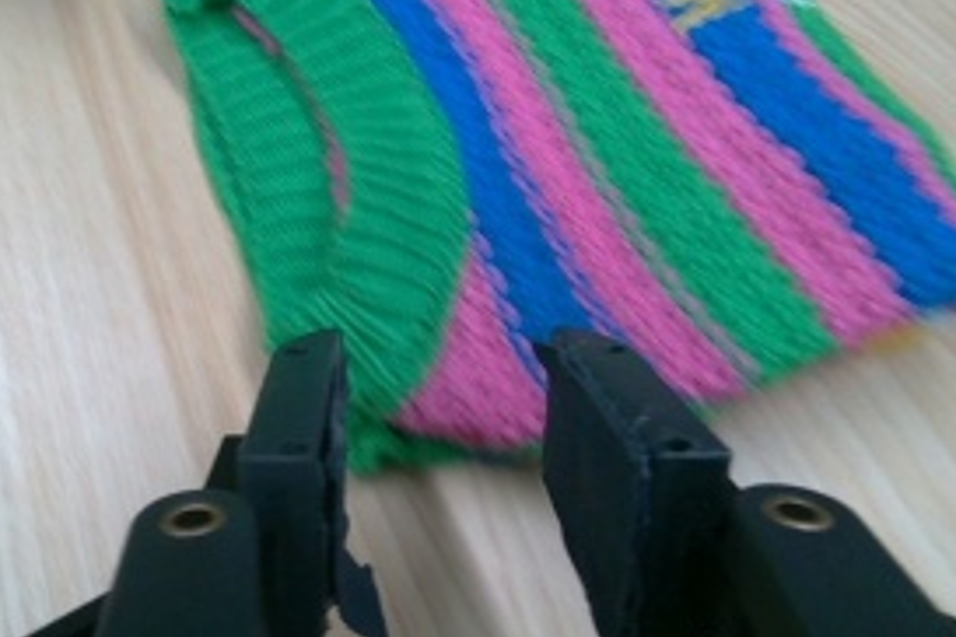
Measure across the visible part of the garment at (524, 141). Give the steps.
Physical size ~ 14.1 cm
Edges: (229, 215), (857, 58)
Apparent size = sqrt((857 - 229)**2 + (215 - 58)**2) = 647 px
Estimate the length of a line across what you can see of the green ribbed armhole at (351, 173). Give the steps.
Physical size ~ 4.8 cm
Edges: (232, 216), (453, 138)
Apparent size = sqrt((453 - 232)**2 + (216 - 138)**2) = 234 px
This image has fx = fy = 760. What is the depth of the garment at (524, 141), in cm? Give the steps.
Depth = focal length * physical size / apparent size = 760 * 14.1 / 647 = 16.6 cm
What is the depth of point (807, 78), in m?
0.165
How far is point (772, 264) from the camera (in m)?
0.149
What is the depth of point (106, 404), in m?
0.141
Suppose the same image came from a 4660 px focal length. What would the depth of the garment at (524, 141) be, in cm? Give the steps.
Depth = focal length * physical size / apparent size = 4660 * 14.1 / 647 = 101.6 cm
